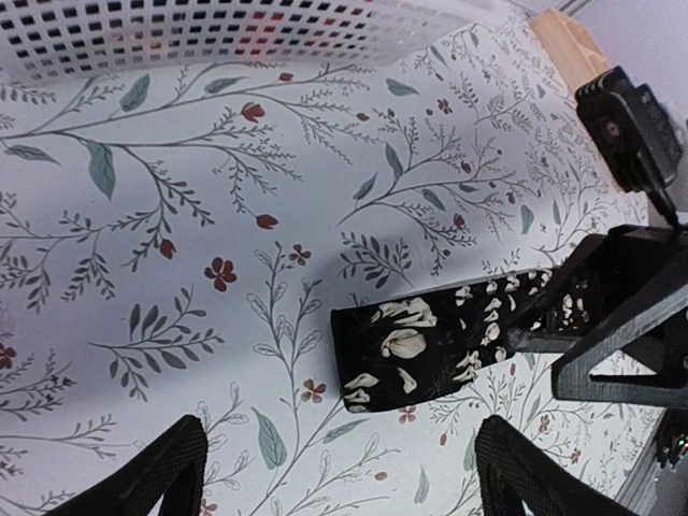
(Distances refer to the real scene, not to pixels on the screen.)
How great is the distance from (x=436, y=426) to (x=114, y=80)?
301 millimetres

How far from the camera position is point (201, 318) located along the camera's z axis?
0.571 ft

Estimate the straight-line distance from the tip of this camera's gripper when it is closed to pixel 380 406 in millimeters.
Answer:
94

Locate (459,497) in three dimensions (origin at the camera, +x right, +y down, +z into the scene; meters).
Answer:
(0.082, 0.168, 0.205)

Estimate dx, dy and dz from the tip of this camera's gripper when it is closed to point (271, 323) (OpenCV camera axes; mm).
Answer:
(-37, -15, 95)

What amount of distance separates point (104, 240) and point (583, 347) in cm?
21.8

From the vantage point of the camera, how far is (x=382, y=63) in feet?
0.850

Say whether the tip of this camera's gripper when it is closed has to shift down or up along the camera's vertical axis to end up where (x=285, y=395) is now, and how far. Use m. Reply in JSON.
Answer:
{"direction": "down", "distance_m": 0.023}

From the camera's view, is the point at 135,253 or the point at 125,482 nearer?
the point at 125,482

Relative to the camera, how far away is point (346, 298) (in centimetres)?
21.0

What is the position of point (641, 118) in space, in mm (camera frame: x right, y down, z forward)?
(120, -54, 106)

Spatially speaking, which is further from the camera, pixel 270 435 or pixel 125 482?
pixel 270 435

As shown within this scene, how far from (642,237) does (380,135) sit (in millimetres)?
183

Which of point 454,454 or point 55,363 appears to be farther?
point 454,454

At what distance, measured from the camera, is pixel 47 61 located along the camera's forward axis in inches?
5.20

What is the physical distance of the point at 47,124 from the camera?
0.519 feet

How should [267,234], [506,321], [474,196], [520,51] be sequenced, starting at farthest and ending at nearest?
[520,51] → [474,196] → [506,321] → [267,234]

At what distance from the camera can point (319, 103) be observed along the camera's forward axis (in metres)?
0.240

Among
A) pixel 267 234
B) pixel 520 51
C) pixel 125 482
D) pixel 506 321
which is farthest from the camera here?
pixel 520 51

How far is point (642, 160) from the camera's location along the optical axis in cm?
11.7

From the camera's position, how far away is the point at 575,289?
0.154 metres

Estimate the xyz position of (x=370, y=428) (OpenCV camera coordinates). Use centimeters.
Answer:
(1.7, 10.1, 19.5)

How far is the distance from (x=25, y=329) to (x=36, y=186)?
0.076 m

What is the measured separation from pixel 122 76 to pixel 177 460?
21.9 cm

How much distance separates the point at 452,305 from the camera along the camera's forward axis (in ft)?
0.734

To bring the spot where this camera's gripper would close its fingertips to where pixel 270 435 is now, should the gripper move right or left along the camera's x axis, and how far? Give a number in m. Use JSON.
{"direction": "left", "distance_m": 0.037}
